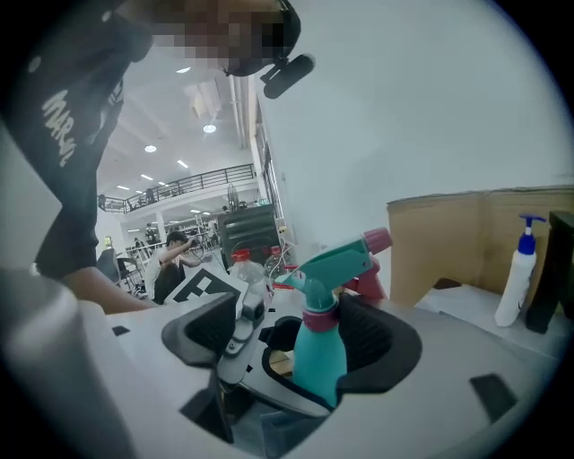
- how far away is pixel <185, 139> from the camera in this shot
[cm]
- 452 centimeters
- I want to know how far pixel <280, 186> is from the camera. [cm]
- 189 centimeters
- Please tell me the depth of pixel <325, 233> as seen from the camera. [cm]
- 98 centimeters
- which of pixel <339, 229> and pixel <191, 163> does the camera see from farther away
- pixel <191, 163>
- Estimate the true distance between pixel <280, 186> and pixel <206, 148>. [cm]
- 578 centimeters
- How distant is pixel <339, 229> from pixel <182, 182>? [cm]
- 752 centimeters
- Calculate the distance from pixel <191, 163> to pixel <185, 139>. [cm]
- 115 centimeters
